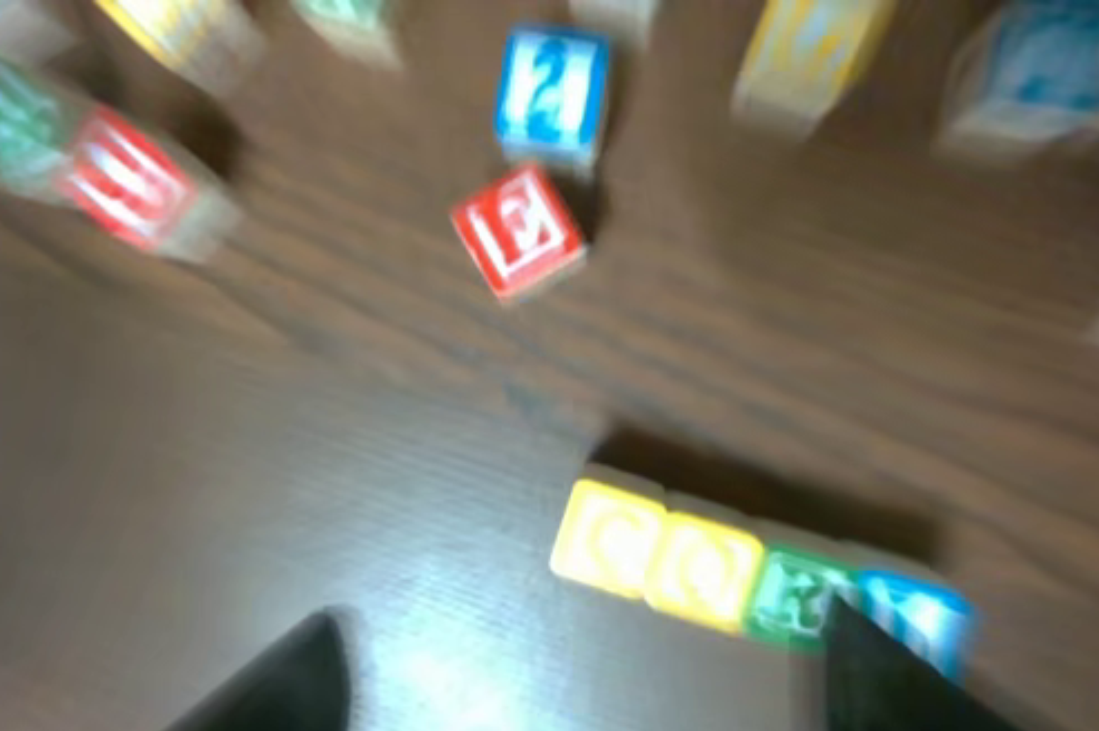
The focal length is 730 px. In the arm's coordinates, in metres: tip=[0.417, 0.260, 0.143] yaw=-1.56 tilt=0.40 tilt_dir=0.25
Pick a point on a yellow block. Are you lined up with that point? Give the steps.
Yellow block: pixel (710, 553)
Where the gripper would land: (608, 498)
Gap right in the image ≈ 0.030 m
Gap up in the image ≈ -0.015 m
Image right, in the arm's axes = (cos(yaw), sin(yaw)) = (cos(-1.56), sin(-1.56)) = (0.011, -1.000)
Image up, in the arm's axes = (-sin(yaw), cos(yaw)) = (1.000, 0.011)
Move = gap right × image right + gap up × image up = 0.030 × (0.011, -1.000) + (-0.015) × (1.000, 0.011) = (-0.015, -0.030) m
Target = tip + move = (0.417, 0.260) + (-0.015, -0.030) = (0.402, 0.230) m
Length of the move = √((-0.015)² + (-0.030)²) = 0.034 m
Lined up (within 0.02 m)? 0.034 ≥ 0.02, so no
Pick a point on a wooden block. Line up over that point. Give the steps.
Wooden block: pixel (819, 34)
Where the gripper would land: (608, 498)
Gap right in the image ≈ 0.057 m
Gap up in the image ≈ 0.132 m
Image right, in the arm's axes = (cos(yaw), sin(yaw)) = (cos(-1.56), sin(-1.56)) = (0.011, -1.000)
Image up, in the arm's axes = (-sin(yaw), cos(yaw)) = (1.000, 0.011)
Move = gap right × image right + gap up × image up = 0.057 × (0.011, -1.000) + 0.132 × (1.000, 0.011) = (0.133, -0.056) m
Target = tip + move = (0.417, 0.260) + (0.133, -0.056) = (0.550, 0.204) m
Length of the move = √(0.133² + (-0.056)²) = 0.144 m
Lined up before moving (within 0.02 m)? 0.144 ≥ 0.02, so no
